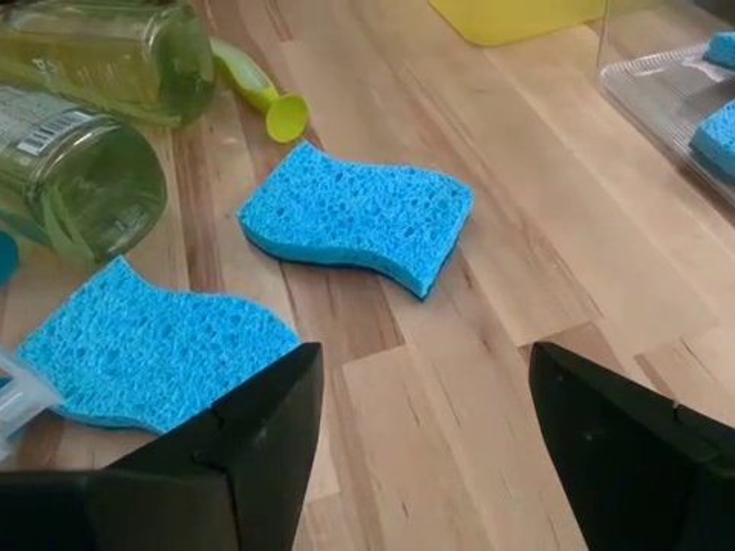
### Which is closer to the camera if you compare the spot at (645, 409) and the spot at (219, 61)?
the spot at (645, 409)

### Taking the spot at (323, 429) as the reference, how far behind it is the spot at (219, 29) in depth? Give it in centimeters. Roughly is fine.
20 cm

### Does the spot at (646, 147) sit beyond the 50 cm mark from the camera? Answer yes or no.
no

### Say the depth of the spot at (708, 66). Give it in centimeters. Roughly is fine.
32 cm

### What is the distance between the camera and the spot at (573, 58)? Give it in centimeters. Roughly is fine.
34 cm

